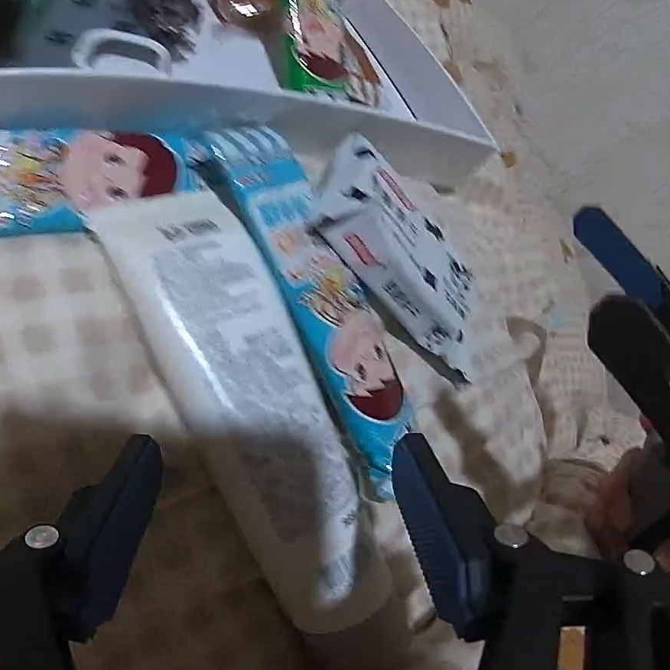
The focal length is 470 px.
Measured from the camera, the white tube at (196, 281) is 125 mm away.
The estimated width of the white tube at (196, 281) is 36 mm.
